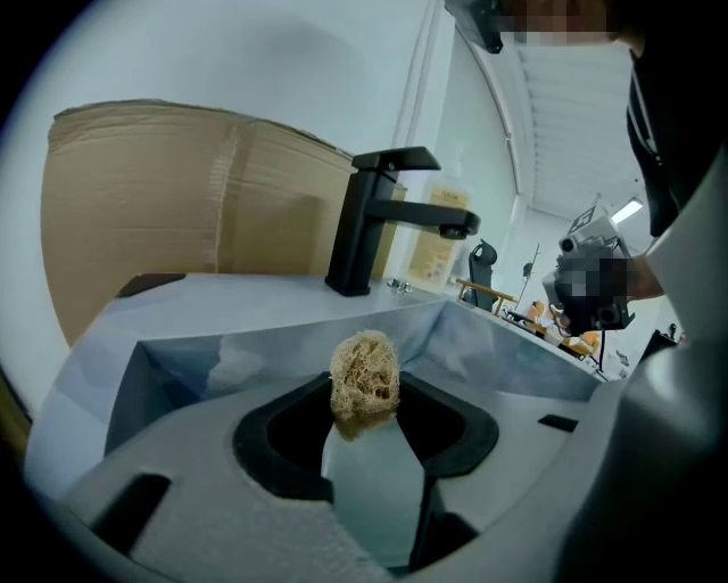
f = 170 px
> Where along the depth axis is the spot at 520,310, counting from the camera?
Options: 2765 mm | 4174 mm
2765 mm
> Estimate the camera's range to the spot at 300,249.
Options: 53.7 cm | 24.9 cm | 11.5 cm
24.9 cm
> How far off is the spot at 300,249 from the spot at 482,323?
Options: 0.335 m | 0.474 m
0.335 m
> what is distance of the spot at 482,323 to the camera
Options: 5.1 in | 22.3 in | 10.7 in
10.7 in
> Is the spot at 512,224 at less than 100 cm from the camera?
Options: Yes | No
No
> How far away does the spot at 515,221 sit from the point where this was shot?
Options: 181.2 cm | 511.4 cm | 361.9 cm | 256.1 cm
256.1 cm
